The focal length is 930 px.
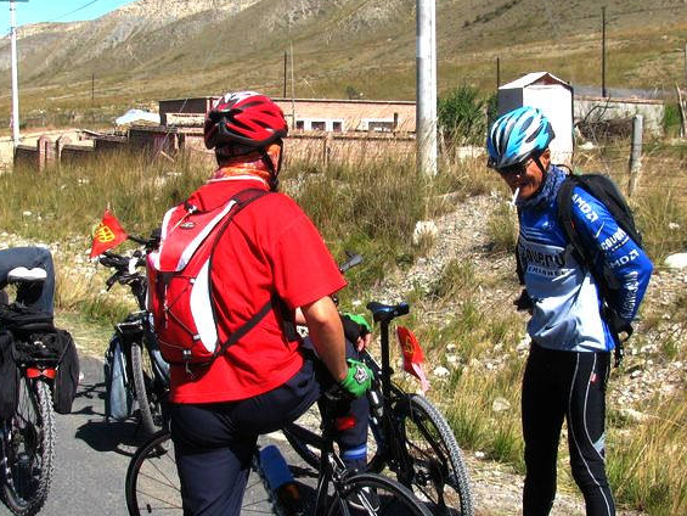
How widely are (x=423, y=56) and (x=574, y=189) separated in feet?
26.3

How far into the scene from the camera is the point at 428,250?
10253 millimetres

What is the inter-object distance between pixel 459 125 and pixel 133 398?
362 inches

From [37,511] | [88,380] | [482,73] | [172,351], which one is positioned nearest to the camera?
[172,351]

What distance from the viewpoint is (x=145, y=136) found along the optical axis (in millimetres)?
19352

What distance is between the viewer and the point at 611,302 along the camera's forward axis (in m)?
3.65

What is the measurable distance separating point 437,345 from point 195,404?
17.2 ft

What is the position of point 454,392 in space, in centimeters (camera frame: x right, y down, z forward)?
(78, 95, 659)

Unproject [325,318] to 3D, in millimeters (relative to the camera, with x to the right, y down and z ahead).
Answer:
(-58, 189, 2898)

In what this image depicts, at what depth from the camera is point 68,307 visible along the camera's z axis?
31.9 feet

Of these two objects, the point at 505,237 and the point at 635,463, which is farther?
the point at 505,237

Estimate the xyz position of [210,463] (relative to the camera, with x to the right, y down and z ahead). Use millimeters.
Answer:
(-435, 672, 3014)

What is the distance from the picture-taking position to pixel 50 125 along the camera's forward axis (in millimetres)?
68918

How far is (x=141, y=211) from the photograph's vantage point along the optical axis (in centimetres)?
1437

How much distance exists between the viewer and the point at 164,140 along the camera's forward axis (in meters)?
17.8

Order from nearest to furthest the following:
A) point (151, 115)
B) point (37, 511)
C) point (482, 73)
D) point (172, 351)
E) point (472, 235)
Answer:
point (172, 351), point (37, 511), point (472, 235), point (151, 115), point (482, 73)

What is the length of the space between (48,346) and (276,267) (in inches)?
87.8

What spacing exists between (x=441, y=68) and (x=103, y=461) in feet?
252

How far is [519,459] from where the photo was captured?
17.8ft

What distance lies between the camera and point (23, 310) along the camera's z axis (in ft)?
15.3

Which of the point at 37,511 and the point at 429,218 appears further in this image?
the point at 429,218

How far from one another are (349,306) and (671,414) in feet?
13.7

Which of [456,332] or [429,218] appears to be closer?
[456,332]
